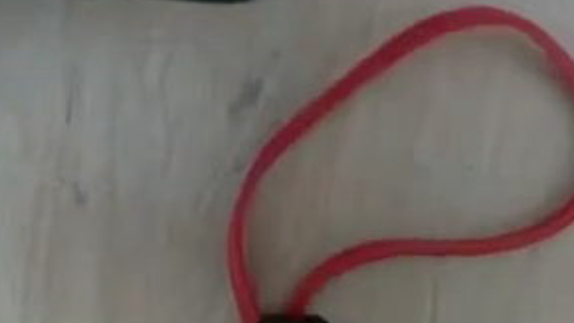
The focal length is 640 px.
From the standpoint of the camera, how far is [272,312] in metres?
0.10

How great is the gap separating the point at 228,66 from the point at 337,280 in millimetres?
38

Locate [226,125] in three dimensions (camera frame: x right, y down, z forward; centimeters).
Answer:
(-0.9, -0.5, 9.9)

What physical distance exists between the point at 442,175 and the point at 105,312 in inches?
2.31

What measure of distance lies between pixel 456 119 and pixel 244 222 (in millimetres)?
35

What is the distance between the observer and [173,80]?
3.85 inches

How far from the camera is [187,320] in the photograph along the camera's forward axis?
4.09 inches

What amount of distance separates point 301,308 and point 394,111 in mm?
34

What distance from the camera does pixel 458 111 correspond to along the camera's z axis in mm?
99

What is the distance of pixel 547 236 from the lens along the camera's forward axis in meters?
0.10

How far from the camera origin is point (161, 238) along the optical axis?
10.2 centimetres

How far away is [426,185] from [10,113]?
0.215 feet

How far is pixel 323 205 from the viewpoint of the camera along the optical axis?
0.10m

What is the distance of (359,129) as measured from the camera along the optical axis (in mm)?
99

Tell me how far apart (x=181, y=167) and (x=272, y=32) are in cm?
2.5

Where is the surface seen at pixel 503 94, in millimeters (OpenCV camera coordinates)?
(31, -10, 99)

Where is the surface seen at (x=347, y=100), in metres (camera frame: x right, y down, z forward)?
(0.009, -0.009, 0.099)

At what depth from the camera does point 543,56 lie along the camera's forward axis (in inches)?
3.86
